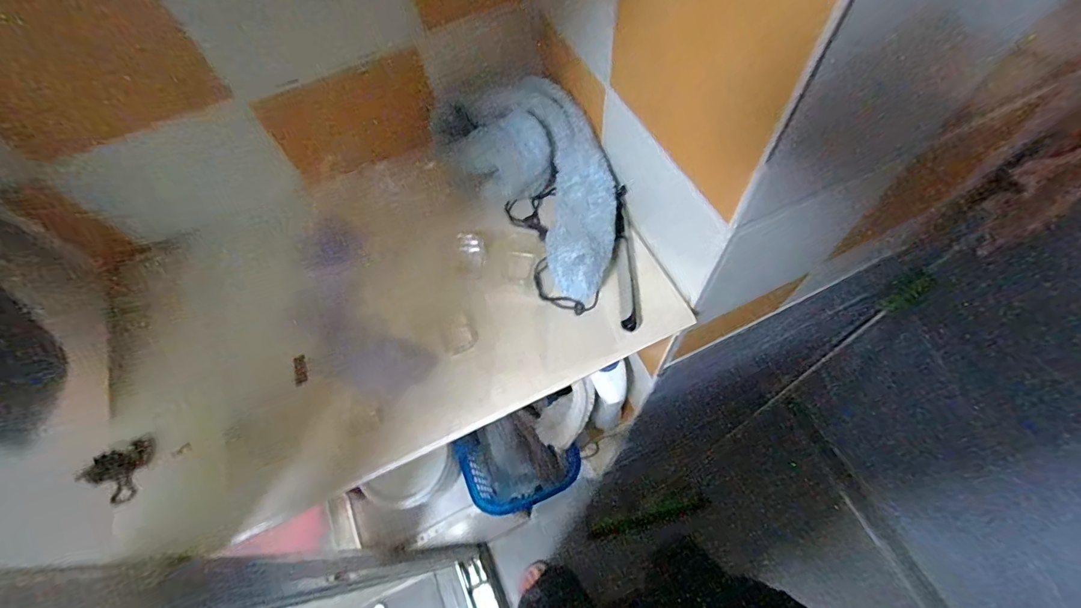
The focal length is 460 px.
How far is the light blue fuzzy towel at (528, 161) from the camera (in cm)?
37.7
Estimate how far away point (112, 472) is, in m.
0.323
